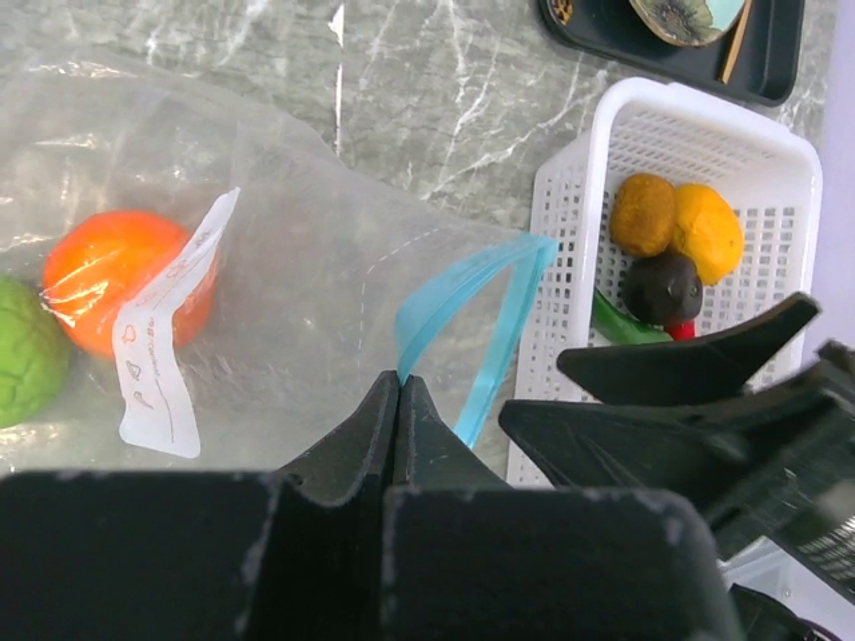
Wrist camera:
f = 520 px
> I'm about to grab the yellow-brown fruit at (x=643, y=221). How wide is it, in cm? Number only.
5.1
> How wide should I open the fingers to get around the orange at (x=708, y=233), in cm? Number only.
7.7
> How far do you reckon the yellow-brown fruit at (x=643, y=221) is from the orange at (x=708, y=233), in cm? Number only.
6.3
